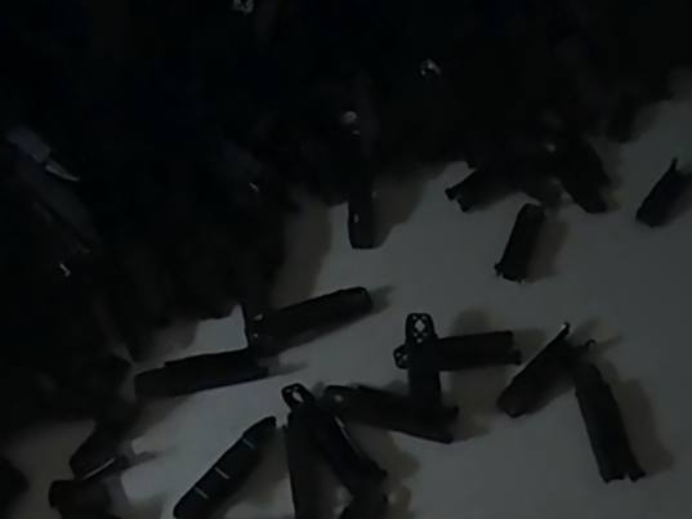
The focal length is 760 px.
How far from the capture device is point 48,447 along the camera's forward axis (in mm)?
355

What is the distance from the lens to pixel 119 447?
0.36m

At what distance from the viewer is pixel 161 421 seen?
1.217 feet

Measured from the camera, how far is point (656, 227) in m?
0.47

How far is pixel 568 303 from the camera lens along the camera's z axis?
42.6 cm

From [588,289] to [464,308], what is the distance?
0.231 ft

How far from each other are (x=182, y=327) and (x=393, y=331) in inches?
4.44

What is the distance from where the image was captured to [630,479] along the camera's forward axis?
35.5 centimetres

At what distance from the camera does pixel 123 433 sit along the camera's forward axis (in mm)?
366

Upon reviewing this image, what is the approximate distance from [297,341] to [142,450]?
0.314ft

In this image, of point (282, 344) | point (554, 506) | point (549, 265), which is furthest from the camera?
point (549, 265)

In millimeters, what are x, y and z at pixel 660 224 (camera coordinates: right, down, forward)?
(193, -21, 471)

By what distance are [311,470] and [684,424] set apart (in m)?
0.19

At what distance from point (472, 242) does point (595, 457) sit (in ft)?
0.49

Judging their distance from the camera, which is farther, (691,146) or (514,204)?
(691,146)

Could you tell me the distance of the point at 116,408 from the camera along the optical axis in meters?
0.37

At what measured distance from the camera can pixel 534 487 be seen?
34.5cm

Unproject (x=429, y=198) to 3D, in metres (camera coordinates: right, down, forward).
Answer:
(0.053, -0.038, 0.482)

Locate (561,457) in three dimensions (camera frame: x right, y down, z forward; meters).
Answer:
(0.102, 0.094, 0.361)

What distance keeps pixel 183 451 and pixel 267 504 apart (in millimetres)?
49

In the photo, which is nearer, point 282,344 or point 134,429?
point 134,429

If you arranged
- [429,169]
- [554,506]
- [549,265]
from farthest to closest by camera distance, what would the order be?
1. [429,169]
2. [549,265]
3. [554,506]

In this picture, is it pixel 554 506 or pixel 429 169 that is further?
pixel 429 169
